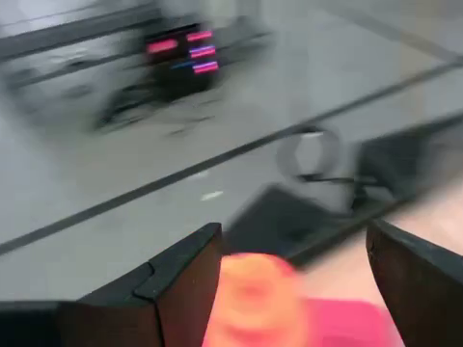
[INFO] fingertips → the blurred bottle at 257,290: 3 inches.
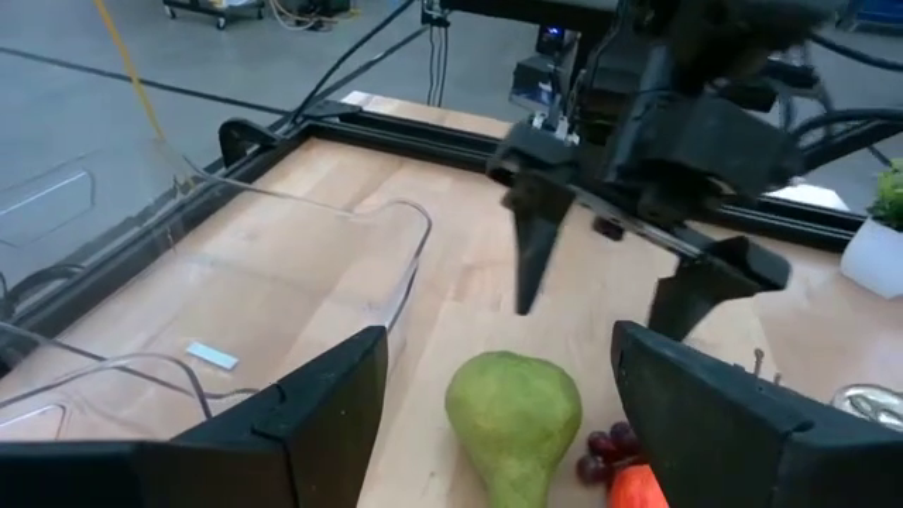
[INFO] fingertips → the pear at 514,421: 6 inches.
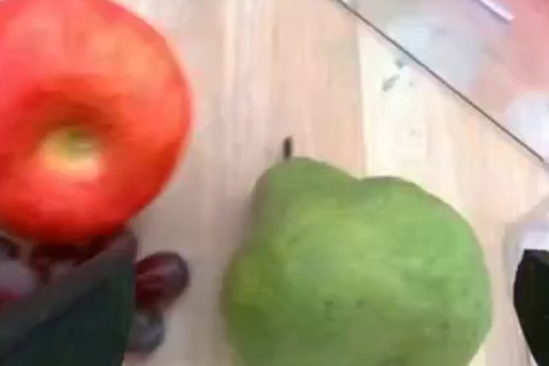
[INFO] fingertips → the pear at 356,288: 1 inch.
